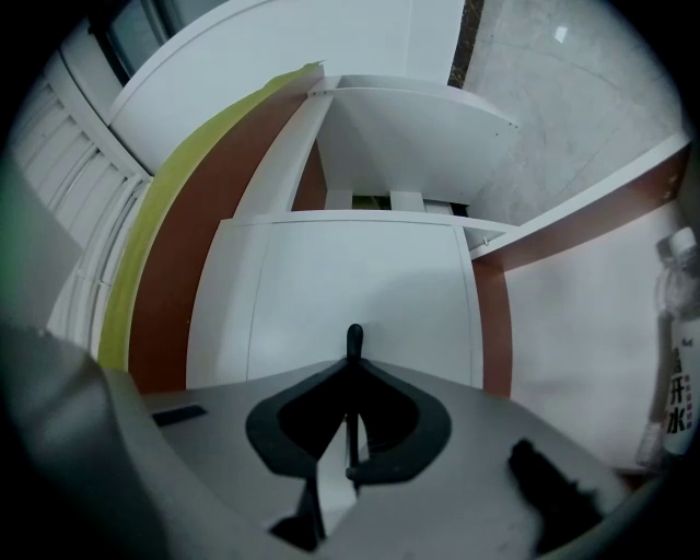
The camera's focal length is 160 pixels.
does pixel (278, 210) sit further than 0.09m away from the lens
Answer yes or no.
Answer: Yes
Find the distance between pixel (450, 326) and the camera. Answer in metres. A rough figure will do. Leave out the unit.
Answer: 0.11
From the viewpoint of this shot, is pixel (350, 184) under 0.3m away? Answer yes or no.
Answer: No
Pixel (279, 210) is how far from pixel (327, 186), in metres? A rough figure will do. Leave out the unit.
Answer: 0.61
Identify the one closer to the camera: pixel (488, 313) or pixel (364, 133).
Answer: pixel (488, 313)
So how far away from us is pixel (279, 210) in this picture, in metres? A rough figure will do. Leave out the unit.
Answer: 0.17
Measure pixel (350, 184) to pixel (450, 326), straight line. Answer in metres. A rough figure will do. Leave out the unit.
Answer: 0.72
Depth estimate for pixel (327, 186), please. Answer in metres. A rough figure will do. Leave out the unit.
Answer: 0.68
